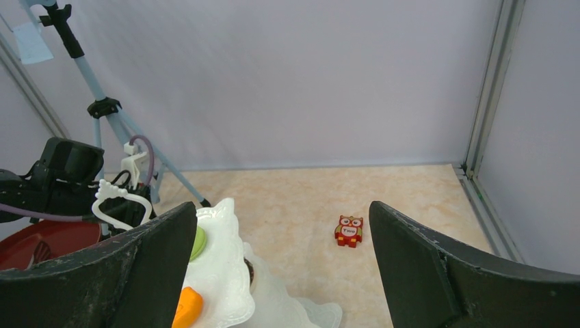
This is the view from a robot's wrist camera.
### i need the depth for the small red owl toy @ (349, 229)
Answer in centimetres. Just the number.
60.0

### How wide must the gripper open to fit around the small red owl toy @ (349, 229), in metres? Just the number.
0.053

